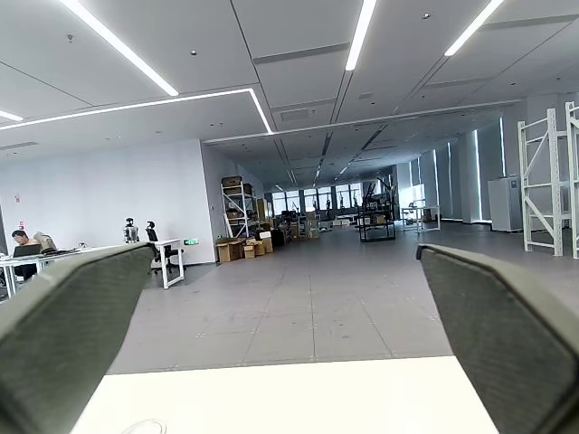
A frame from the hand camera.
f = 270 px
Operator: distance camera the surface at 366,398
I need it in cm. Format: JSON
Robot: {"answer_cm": 35.0}
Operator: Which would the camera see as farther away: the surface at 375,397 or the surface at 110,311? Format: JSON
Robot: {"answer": "surface at 375,397"}
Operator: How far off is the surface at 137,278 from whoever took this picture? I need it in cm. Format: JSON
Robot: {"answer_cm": 8.3}
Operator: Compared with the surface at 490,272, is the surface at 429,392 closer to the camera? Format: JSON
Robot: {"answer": false}
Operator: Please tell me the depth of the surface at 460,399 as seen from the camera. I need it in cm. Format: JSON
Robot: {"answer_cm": 32.4}
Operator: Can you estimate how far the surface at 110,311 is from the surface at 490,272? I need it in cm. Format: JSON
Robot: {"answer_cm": 9.2}
